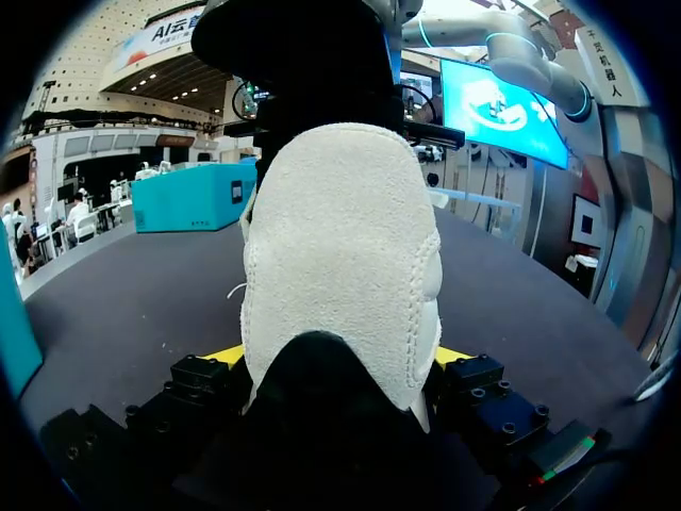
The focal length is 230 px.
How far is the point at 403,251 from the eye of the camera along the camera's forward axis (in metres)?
0.062

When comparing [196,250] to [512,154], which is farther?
[512,154]

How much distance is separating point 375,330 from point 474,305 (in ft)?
0.597

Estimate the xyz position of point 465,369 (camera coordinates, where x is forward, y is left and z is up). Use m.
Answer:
(0.066, -0.047, -0.040)

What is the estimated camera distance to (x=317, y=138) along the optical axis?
0.062 metres

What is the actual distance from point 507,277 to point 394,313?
0.290 m

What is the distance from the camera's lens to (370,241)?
62 millimetres

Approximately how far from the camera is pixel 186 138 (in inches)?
204.11

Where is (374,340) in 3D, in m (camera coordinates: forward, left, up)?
(0.060, -0.010, -0.022)

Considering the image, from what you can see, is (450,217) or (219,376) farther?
(450,217)

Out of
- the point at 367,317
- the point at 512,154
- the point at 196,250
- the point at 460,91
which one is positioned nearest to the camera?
the point at 367,317

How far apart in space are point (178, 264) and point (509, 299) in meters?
0.421

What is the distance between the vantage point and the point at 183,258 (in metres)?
0.278

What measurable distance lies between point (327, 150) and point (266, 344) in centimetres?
6.2

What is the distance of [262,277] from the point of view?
2.56 inches

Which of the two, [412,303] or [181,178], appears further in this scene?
[181,178]

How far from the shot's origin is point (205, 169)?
1.197 ft

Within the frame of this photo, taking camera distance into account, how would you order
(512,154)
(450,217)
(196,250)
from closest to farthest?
1. (196,250)
2. (450,217)
3. (512,154)

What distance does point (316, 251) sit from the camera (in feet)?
0.205

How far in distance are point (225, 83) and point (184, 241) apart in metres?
7.714

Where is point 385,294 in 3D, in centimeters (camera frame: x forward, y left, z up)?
(6.1, -1.3, -0.9)

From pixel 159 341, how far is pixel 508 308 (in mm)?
320

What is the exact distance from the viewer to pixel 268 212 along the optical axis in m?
0.066
